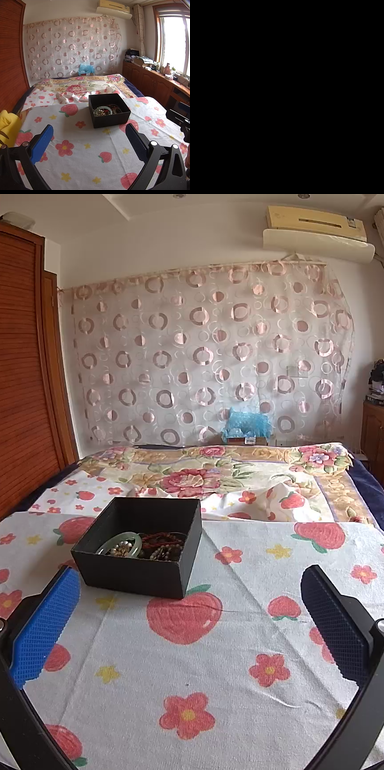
In this picture, how far from the camera is point (40,80)? Measure in meters. Number only. 1.92
What's the depth of point (101,47) in this frame? Measure in meters. Number only. 1.91
Distance, point (146,44) to point (40,80)? Measure in meters. Number only. 2.75
Which one is closer up, point (39,93) or point (109,113)? point (109,113)
In this picture, how far from the camera is point (146,44)? Measure in meters. Number only. 1.69
Depth of point (22,61) from the viewer? Measure in meters. Number only. 0.85
